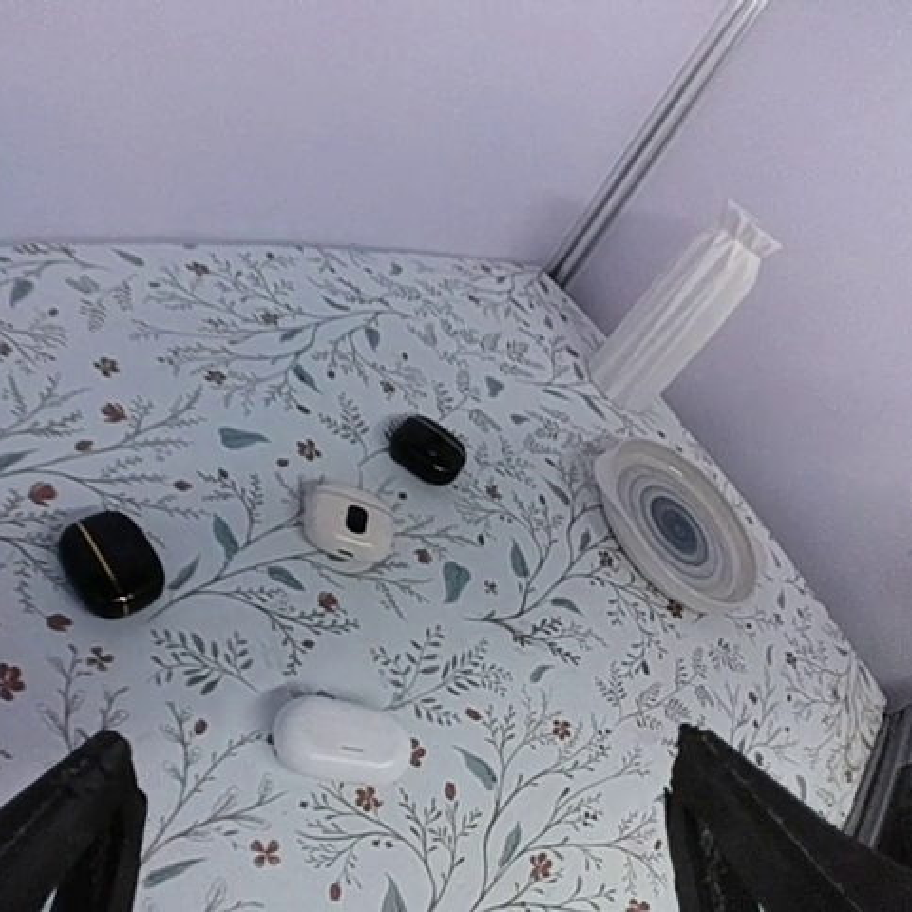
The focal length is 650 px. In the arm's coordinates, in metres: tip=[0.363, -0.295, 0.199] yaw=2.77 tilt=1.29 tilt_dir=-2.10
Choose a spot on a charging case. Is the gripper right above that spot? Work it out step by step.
Charging case: at (325, 740)
Spot straight below the gripper: (186, 882)
Error right in the image ≈ 0.049 m
Error up in the image ≈ 0.072 m
Image right, in the arm's axes = (cos(yaw), sin(yaw)) = (cos(2.77), sin(2.77)) = (-0.932, 0.363)
Image up, in the arm's axes = (-sin(yaw), cos(yaw)) = (-0.363, -0.932)
Move = error right * image right + error up * image up = 0.049 * (-0.932, 0.363) + 0.072 * (-0.363, -0.932) = (-0.072, -0.049) m
Target = tip + move = (0.363, -0.295) + (-0.072, -0.049) = (0.291, -0.344) m
Distance to move = sqrt((-0.072)^2 + (-0.049)^2) = 0.087 m
Lined up (within 0.02 m)? 0.087 >= 0.02, so no
